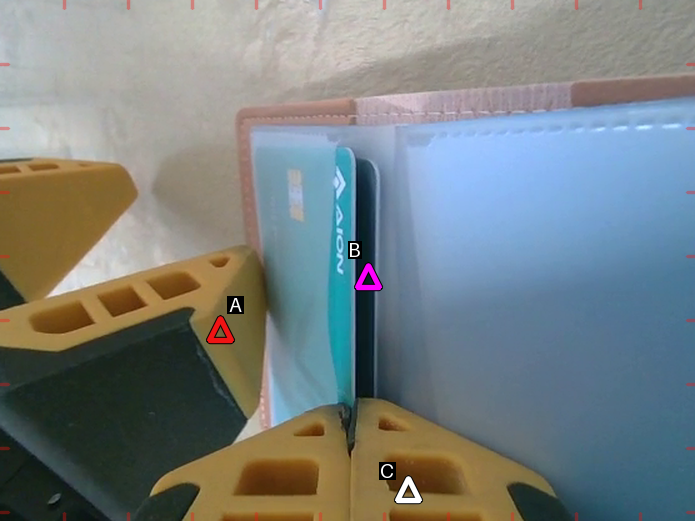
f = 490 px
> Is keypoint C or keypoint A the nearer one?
keypoint C
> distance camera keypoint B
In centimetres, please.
9.5 centimetres
